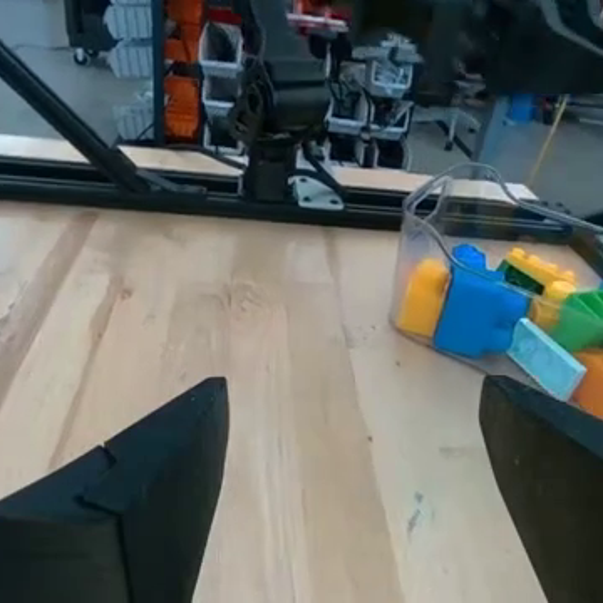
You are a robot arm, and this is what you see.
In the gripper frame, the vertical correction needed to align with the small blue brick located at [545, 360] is 12.8 centimeters down.
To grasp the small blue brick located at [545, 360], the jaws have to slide right.
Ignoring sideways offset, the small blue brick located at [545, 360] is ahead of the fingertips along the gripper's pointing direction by 27.1 centimeters.
